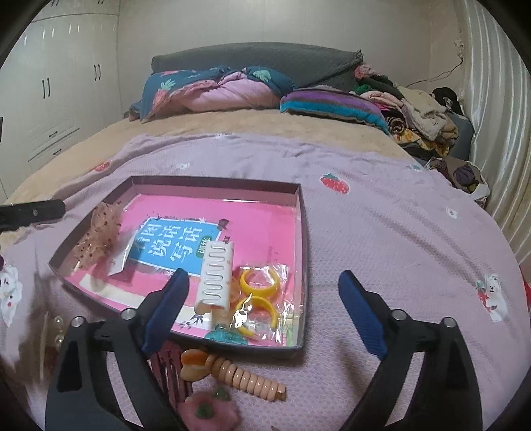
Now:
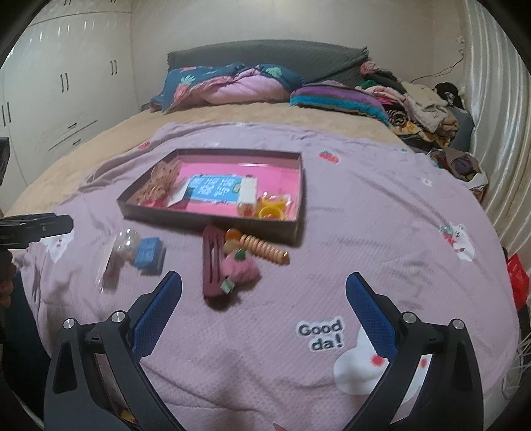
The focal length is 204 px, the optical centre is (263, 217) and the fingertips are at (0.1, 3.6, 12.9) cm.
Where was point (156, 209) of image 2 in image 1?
[86, 292]
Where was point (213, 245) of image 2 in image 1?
[165, 364]
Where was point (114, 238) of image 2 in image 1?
[48, 323]
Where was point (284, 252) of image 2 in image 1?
[278, 389]
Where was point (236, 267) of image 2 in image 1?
[200, 429]
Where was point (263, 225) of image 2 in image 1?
[243, 350]
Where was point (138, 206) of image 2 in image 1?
[69, 280]
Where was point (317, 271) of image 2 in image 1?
[329, 408]
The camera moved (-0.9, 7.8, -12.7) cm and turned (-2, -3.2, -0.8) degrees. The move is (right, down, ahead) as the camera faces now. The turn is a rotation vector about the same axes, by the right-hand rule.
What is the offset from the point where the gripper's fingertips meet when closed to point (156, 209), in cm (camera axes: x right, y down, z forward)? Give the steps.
Same point in image 1: (86, 292)
Lens distortion: too large to triangulate
Estimated depth ≈ 26.9 cm
Right of the camera ≈ -15.6 cm
Down from the camera ≈ -1.2 cm
From the fingertips = (right, down, depth) − fingertips = (-15.6, -1.2, 26.9) − (0.1, 3.6, 12.9) = (-15.7, -4.8, 14.0) cm
Between the fingers? no
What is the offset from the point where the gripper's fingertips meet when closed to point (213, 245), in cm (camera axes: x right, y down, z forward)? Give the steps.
Same point in image 1: (165, 364)
Lens distortion: too large to triangulate
Estimated depth ≈ 25.4 cm
Right of the camera ≈ -6.5 cm
Down from the camera ≈ 3.5 cm
From the fingertips = (right, down, depth) − fingertips = (-6.5, 3.5, 25.4) − (0.1, 3.6, 12.9) = (-6.6, -0.1, 12.5) cm
Between the fingers? no
